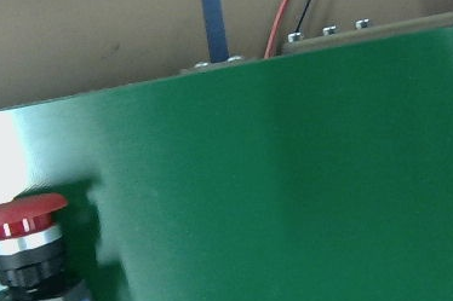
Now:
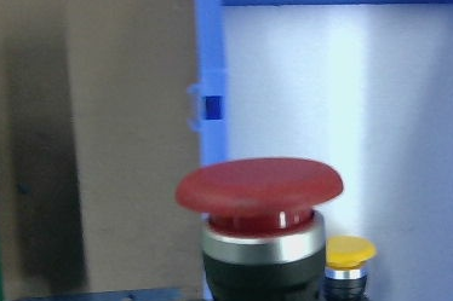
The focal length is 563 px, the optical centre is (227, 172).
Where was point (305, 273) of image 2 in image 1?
moved
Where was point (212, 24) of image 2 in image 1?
out of view
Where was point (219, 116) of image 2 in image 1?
out of view
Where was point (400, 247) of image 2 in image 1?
out of view
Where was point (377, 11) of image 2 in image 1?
out of view
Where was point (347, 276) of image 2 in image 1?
out of view
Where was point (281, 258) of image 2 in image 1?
out of view
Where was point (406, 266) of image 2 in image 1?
out of view
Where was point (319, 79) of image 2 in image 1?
out of view
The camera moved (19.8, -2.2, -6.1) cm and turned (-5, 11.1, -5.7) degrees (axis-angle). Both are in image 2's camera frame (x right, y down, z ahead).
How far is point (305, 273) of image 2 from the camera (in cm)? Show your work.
Match in image 1: it moved, so can't triangulate
Depth ~ 13.5 cm
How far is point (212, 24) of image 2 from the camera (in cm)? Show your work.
Match in image 1: out of view, so can't triangulate
Depth ~ 25.7 cm
